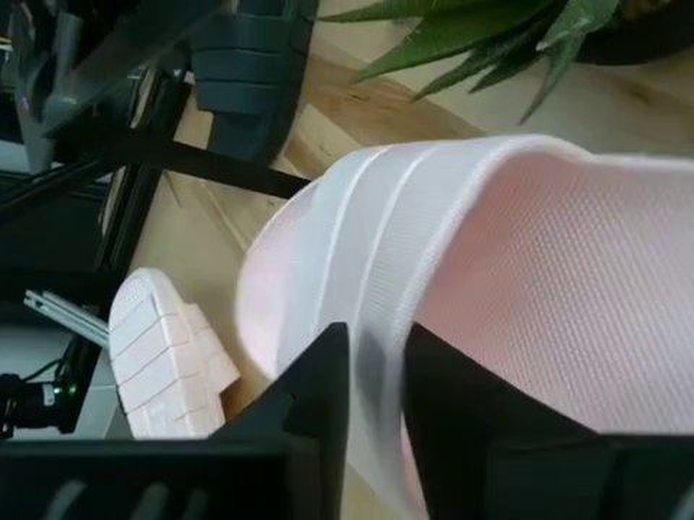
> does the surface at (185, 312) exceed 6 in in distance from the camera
yes
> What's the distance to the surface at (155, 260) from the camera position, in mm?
about 559 mm
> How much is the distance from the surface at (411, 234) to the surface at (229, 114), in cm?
about 32.9 cm
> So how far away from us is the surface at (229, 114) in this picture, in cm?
about 38.6 cm
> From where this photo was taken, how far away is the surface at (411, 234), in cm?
about 9.8 cm
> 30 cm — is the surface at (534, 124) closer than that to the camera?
yes
